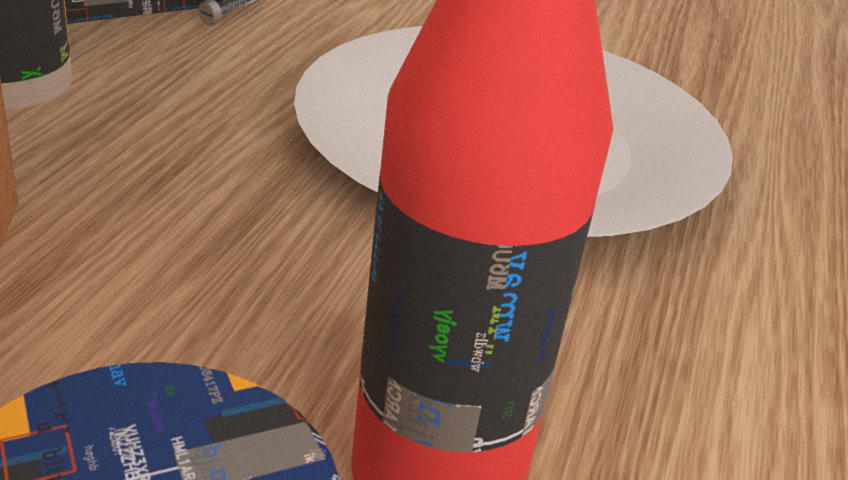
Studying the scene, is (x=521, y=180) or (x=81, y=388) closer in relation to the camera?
(x=81, y=388)

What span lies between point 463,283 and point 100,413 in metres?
0.102

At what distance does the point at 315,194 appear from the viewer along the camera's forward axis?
1.542 feet

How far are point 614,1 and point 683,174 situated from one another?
0.277 m

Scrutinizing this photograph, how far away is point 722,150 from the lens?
0.514 m

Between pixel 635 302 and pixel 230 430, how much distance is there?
0.902 ft

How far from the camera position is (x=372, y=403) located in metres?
0.298

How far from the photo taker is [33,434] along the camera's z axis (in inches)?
7.02

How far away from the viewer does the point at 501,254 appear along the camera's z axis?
24.9cm

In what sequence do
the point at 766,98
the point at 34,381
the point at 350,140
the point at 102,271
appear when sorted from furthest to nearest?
the point at 766,98 > the point at 350,140 > the point at 102,271 > the point at 34,381

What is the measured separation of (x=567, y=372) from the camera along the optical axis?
385 millimetres

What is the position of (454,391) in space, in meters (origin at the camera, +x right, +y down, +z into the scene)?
(0.009, 0.043, 0.276)

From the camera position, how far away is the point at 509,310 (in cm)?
26.0

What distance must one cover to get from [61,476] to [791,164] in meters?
0.473

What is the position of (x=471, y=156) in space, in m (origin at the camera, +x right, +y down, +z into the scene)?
(0.011, -0.020, 0.235)

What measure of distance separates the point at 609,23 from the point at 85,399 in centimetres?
57.7

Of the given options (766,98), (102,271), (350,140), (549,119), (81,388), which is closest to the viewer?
(81,388)

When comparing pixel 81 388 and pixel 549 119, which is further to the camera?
pixel 549 119

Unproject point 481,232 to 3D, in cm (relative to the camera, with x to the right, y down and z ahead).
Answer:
(1.4, -0.2, 24.5)

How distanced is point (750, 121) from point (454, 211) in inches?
15.74

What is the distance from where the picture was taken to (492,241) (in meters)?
0.247

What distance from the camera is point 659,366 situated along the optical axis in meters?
0.394

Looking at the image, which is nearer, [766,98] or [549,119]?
[549,119]
